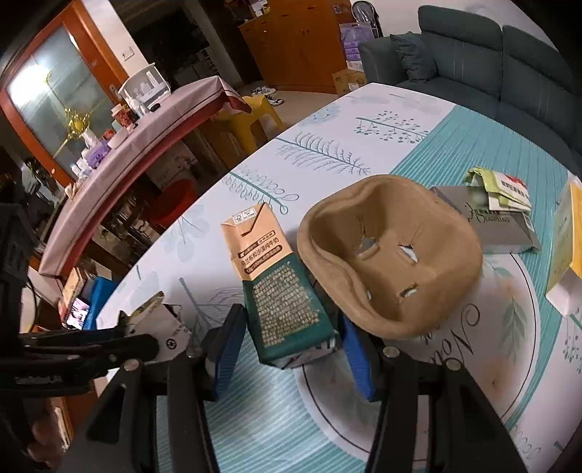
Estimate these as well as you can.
Where along the depth axis is the spot at pixel (187,85), counting from the camera? -> ~34.9 in
Point to a pulp tray. If it isn't there, say None. -> (393,254)
Distance from camera: which is greater, the spot at pixel (158,300) or the spot at pixel (225,136)? -> the spot at pixel (225,136)
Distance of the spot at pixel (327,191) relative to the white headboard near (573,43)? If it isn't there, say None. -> None
